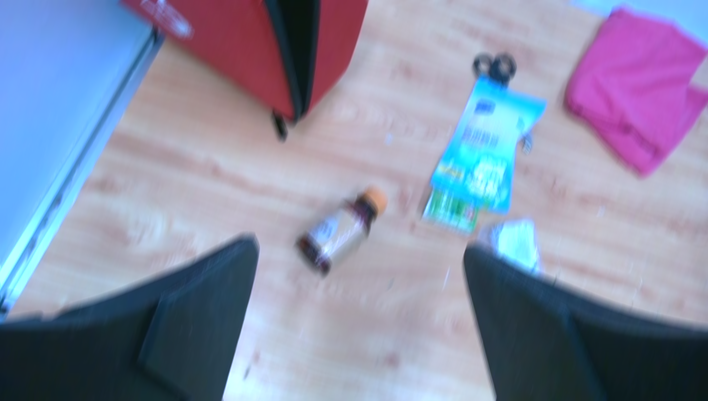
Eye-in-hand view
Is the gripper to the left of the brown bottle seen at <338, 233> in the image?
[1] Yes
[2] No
[2] No
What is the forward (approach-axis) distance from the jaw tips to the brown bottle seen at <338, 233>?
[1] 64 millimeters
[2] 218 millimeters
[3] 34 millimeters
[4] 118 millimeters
[4] 118 millimeters
